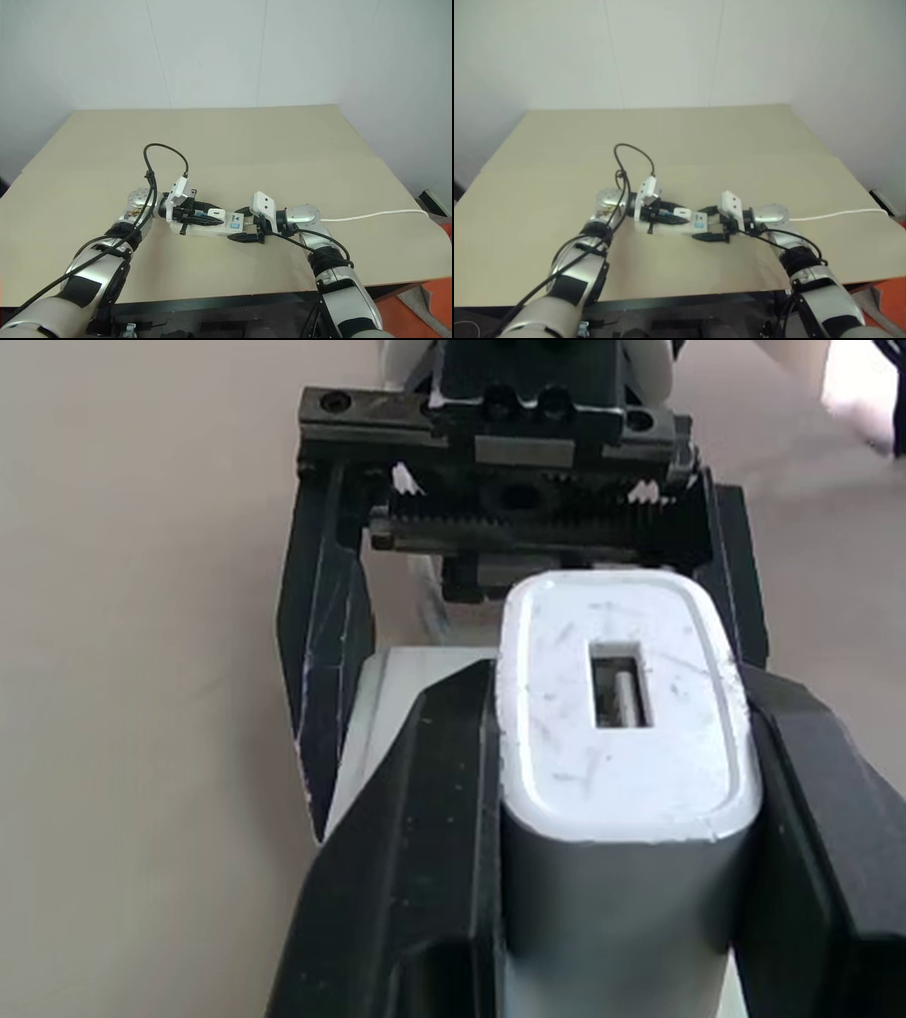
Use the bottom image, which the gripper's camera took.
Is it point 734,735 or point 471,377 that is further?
point 471,377

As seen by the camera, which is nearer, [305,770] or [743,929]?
[743,929]

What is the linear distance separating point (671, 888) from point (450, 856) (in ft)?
0.063

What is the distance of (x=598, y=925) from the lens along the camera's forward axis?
74 millimetres

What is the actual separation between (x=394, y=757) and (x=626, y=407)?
0.109 meters

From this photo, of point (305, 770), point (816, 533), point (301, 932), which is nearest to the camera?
point (301, 932)

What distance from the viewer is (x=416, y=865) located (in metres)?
0.065

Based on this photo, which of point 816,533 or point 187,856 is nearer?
point 187,856

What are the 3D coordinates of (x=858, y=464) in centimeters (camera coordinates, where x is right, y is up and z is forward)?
(14.0, 7.4, 29.0)

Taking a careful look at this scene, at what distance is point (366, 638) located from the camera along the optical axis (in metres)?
0.159

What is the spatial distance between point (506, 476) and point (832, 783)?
0.361 ft

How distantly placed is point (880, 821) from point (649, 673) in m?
0.023

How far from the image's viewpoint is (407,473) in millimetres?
176

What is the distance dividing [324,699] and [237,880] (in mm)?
46

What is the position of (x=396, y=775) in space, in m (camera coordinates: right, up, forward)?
(-0.005, -0.008, 0.074)

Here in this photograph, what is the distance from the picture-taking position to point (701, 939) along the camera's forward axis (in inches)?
2.97

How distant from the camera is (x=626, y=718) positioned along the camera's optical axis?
0.262ft

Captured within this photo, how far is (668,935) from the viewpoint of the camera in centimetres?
7.5

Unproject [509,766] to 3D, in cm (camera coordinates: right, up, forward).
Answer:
(0.5, -0.7, 7.4)

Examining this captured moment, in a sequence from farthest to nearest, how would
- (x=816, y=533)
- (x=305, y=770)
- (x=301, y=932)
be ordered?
(x=816, y=533) → (x=305, y=770) → (x=301, y=932)

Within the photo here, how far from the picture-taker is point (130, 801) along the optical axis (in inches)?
7.12

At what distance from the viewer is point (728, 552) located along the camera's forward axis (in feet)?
0.506

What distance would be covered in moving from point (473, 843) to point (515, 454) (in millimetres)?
107
